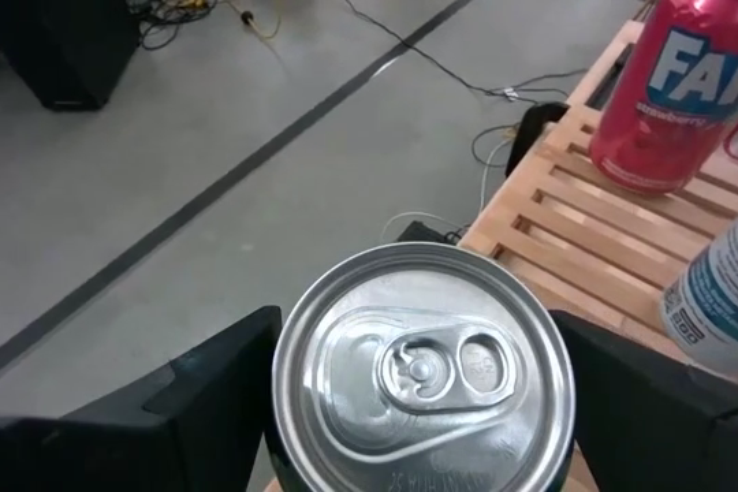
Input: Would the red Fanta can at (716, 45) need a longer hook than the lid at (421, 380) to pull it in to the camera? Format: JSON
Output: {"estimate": "yes"}
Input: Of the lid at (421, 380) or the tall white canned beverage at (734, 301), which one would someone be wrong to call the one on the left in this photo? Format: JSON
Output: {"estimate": "the tall white canned beverage"}
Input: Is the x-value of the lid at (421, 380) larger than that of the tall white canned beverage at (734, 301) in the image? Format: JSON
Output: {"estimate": "no"}
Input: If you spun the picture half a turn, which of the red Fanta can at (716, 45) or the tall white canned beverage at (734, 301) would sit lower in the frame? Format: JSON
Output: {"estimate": "the red Fanta can"}
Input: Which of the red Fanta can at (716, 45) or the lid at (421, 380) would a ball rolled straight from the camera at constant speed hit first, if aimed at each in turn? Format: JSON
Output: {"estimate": "the lid"}
